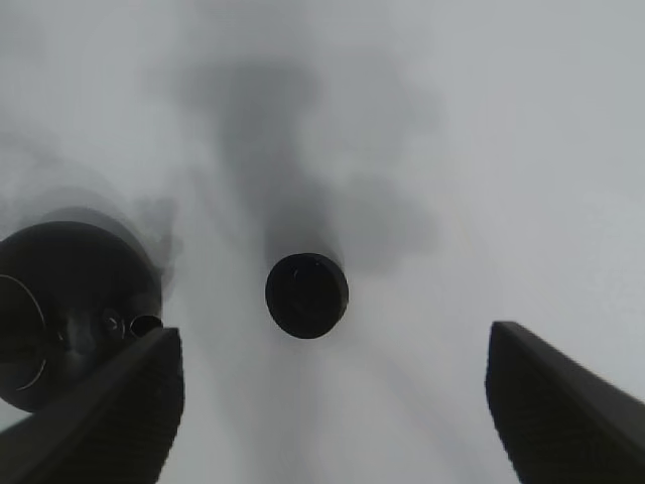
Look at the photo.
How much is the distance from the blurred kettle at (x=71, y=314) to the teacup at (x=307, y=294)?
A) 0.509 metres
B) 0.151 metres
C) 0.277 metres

B) 0.151 metres

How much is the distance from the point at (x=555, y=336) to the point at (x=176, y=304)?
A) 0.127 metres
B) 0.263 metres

B) 0.263 metres

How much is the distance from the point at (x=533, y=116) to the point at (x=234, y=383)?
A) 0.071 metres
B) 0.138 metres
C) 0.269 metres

C) 0.269 metres

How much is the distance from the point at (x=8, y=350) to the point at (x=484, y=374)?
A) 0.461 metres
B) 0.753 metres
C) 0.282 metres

C) 0.282 metres

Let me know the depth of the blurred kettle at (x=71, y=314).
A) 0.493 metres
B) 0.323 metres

B) 0.323 metres

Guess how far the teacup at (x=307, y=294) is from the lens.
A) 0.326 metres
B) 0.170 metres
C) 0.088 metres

A) 0.326 metres

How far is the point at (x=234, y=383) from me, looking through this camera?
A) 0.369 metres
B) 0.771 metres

A) 0.369 metres

